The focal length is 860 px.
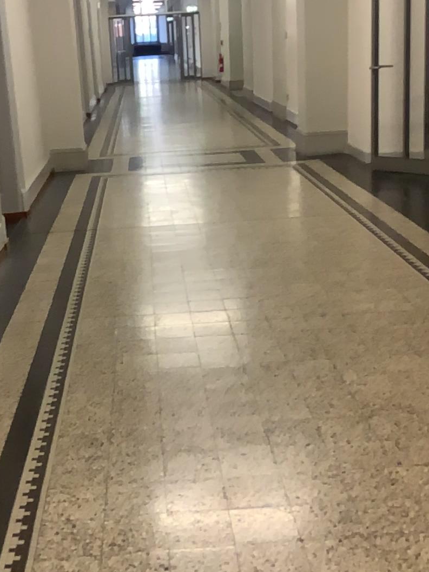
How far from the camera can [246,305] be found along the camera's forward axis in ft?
15.6

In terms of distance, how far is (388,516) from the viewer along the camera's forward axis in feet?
9.02

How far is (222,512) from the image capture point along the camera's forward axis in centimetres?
280

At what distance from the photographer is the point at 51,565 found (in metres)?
2.56

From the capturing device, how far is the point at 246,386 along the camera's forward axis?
374cm

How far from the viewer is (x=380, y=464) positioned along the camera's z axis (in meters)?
3.07

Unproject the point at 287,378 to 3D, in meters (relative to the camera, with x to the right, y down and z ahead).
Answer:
(0.32, 0.40, 3.81)

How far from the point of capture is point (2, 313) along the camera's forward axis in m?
4.80

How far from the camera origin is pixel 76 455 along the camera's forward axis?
126 inches

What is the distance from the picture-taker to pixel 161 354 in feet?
13.6
